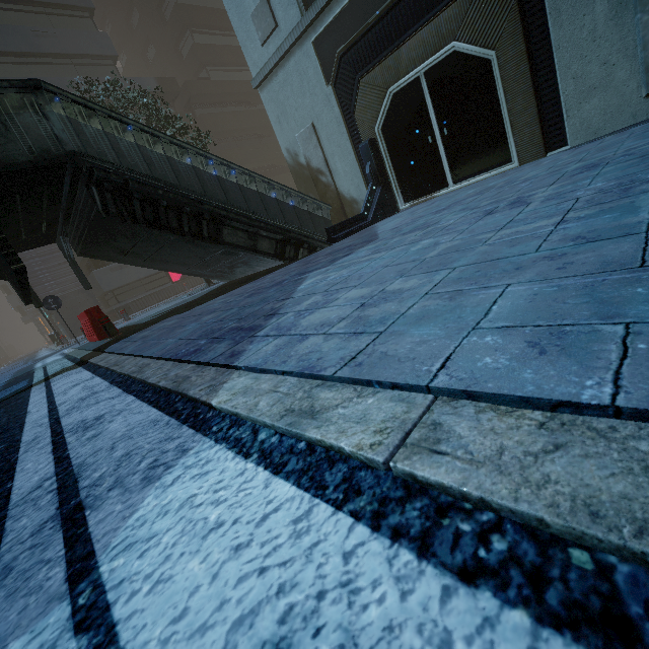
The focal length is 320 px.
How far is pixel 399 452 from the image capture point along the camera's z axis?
0.79 metres

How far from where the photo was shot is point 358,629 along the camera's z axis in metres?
0.52

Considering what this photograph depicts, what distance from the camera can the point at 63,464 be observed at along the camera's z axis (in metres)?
1.65

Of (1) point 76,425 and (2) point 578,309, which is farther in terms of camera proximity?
(1) point 76,425

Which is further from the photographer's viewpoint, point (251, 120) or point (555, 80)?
point (251, 120)

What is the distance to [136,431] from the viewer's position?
1.71 m

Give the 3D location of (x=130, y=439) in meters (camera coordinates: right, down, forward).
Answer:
(-0.97, 0.57, 1.61)

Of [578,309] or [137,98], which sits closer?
[578,309]

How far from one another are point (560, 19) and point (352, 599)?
10014mm

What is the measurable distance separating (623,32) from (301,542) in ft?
32.0

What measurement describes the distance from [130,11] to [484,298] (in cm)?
4721

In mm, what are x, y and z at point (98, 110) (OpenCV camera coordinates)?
(-3751, -3565, 5395)

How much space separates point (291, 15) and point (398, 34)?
3898mm

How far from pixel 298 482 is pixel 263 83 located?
48.0ft

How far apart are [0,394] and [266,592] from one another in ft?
27.9

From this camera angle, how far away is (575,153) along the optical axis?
219 inches

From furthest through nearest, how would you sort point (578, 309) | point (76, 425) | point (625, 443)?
point (76, 425) > point (578, 309) > point (625, 443)

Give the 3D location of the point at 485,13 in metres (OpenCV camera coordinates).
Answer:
(3.55, -6.87, 7.18)

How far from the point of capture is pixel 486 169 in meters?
8.63

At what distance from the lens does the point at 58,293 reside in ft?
75.6

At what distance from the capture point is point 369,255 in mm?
3941

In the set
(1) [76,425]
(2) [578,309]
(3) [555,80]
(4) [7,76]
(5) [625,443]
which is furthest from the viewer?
(4) [7,76]

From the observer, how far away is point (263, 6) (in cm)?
1050
